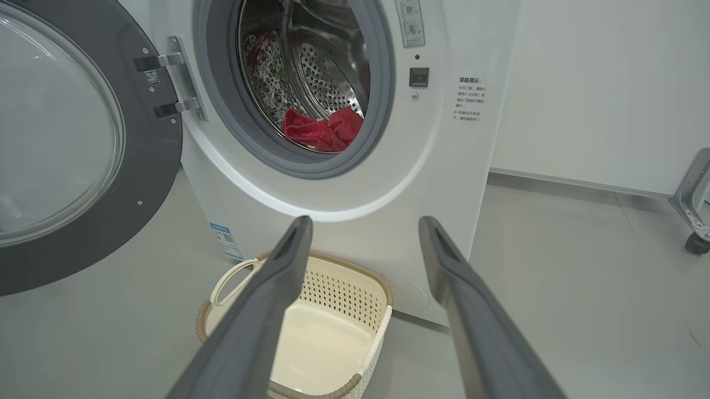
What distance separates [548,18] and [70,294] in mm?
1342

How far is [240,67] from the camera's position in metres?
0.47

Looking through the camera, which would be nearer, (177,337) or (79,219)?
(79,219)

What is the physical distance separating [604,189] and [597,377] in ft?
1.98

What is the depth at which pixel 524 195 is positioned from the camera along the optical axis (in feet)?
2.86

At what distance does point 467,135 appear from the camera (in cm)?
29.9

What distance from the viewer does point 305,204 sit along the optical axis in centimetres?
48.5

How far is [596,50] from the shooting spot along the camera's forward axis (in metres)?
0.63

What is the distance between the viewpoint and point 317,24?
0.65 m

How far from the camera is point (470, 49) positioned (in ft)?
0.84

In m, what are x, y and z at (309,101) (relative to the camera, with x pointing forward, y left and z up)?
(0.755, 0.123, 0.266)

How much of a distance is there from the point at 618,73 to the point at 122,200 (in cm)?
106.5

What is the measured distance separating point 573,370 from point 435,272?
560mm

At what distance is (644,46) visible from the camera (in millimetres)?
583

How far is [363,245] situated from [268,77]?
476mm

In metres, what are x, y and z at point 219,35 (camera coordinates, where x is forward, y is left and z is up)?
(0.403, 0.201, 0.244)

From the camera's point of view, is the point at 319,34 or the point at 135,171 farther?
the point at 319,34

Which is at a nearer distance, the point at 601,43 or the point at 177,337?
the point at 177,337

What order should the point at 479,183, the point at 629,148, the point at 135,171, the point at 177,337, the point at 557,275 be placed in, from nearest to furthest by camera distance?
the point at 479,183
the point at 135,171
the point at 177,337
the point at 557,275
the point at 629,148

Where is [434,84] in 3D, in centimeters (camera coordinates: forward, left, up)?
(29.8, -8.8, 12.5)

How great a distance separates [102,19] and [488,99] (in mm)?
474

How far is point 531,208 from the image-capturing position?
0.81 m

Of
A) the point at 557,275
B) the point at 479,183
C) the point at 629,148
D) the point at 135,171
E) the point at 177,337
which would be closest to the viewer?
the point at 479,183
